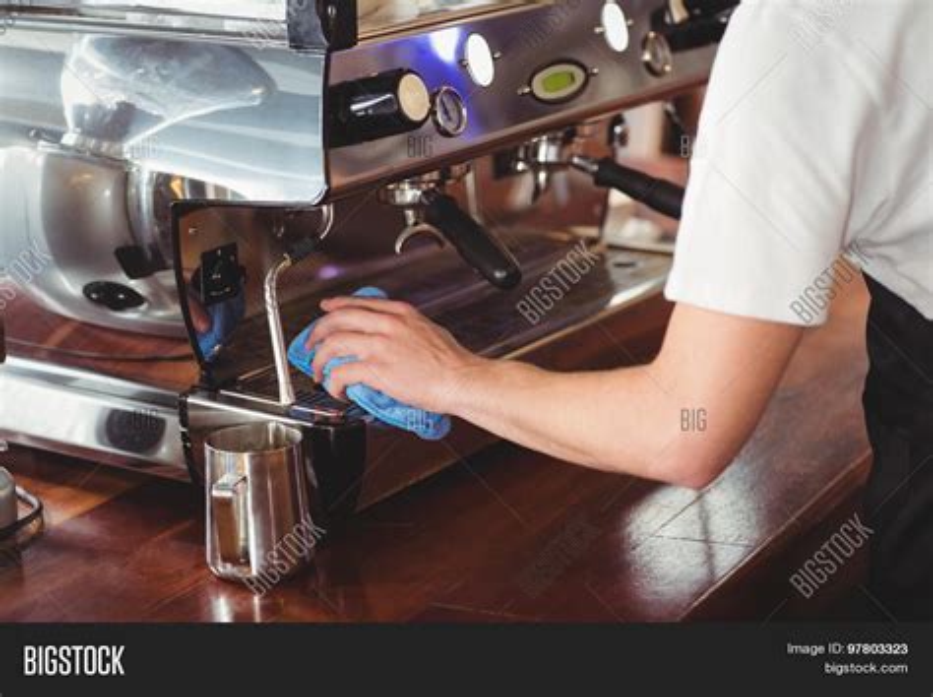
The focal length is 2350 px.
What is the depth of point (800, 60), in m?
1.781
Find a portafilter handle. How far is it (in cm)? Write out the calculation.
Pixel: (634, 184)
Endpoints: (571, 158), (682, 205)
Size in the image = √((682 - 571)² + (205 - 158)²) = 121 px
True size ≈ 12.6 cm
Depth = focal length · true size / size in the image = 2350 · 12.6 / 121 = 244.7 cm
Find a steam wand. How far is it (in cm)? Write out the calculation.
Pixel: (274, 302)
Endpoints: (280, 402), (323, 207)
Size in the image = √((323 - 280)² + (402 - 207)²) = 200 px
True size ≈ 18.9 cm
Depth = focal length · true size / size in the image = 2350 · 18.9 / 200 = 222.1 cm
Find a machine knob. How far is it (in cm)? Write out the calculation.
Pixel: (378, 107)
Endpoints: (331, 123), (430, 93)
Size in the image = √((430 - 331)² + (123 - 93)²) = 103 px
True size ≈ 9.0 cm
Depth = focal length · true size / size in the image = 2350 · 9.0 / 103 = 205.3 cm
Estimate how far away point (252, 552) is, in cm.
212.7
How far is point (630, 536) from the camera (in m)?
2.278
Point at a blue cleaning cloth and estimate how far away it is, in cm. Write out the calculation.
Pixel: (369, 394)
Endpoints: (302, 333), (437, 440)
Size in the image = √((437 - 302)² + (440 - 333)²) = 172 px
True size ≈ 15.6 cm
Depth = focal length · true size / size in the image = 2350 · 15.6 / 172 = 213.1 cm
